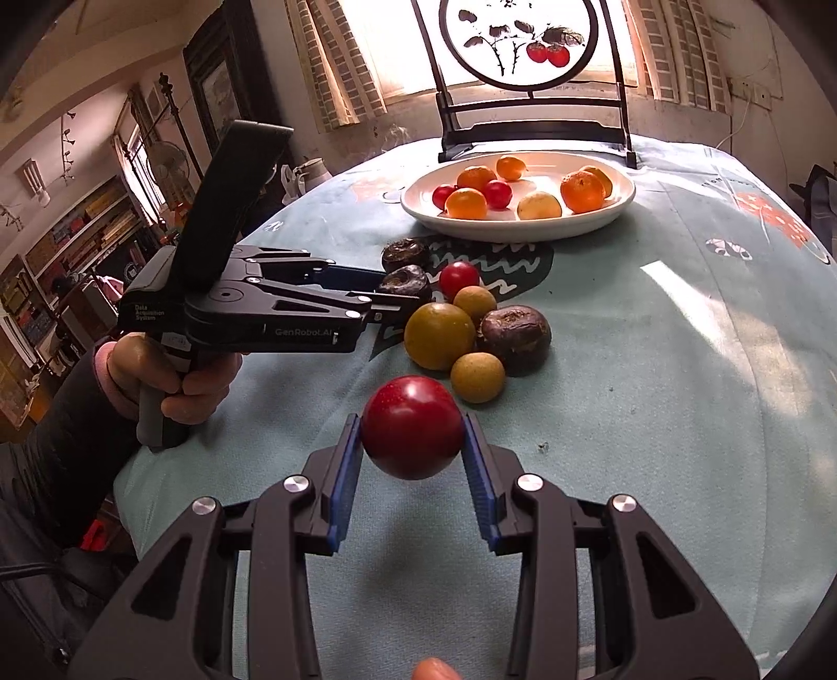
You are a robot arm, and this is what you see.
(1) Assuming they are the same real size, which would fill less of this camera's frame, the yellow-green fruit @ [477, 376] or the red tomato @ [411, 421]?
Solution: the yellow-green fruit
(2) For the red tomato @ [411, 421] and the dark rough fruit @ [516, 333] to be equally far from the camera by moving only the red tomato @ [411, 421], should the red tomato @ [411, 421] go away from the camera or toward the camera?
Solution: away from the camera
